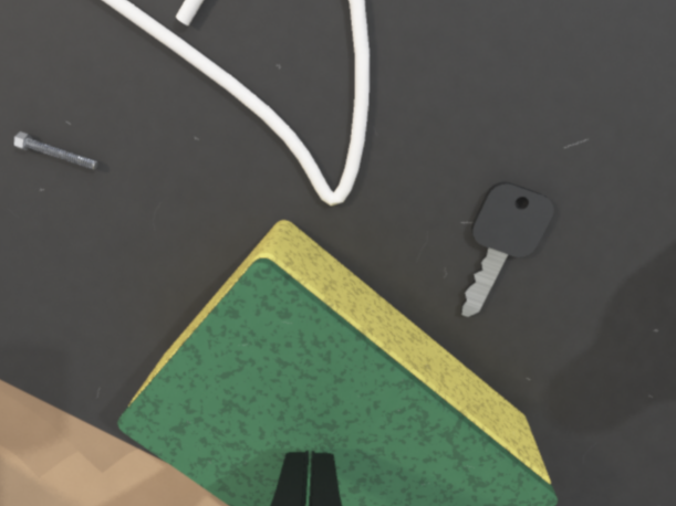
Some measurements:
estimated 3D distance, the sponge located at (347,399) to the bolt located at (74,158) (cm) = 11.3
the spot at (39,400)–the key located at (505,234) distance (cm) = 18.6
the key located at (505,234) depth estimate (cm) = 17.1
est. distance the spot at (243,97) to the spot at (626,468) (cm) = 18.5
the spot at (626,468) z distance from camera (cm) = 20.1
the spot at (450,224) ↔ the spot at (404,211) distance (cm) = 1.5
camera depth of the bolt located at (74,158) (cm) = 17.2
